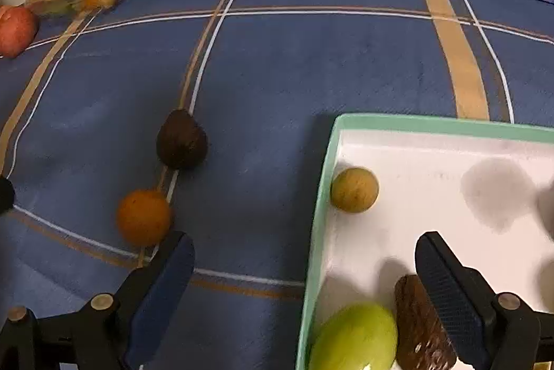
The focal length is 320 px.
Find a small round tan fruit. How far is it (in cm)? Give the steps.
Position in the image: (355, 190)
Endpoints: (354, 167), (354, 213)
Apparent size = 213 - 167 = 46 px
True size ≈ 2.5 cm
Depth = focal length * true size / apparent size = 320 * 2.5 / 46 = 17.4 cm
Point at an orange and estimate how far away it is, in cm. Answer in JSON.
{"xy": [144, 215], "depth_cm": 16.8}
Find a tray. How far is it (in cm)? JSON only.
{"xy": [487, 185], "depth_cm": 18.2}
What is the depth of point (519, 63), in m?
0.225
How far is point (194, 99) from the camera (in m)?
0.234
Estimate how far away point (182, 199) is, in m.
0.198
